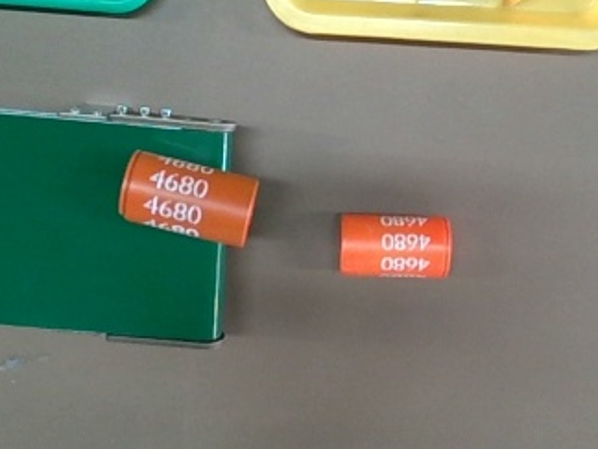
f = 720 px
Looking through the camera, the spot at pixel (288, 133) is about 54.2 centimeters away.
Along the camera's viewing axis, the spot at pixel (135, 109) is 54.2 centimeters out.
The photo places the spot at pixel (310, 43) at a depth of 52.5 centimeters.
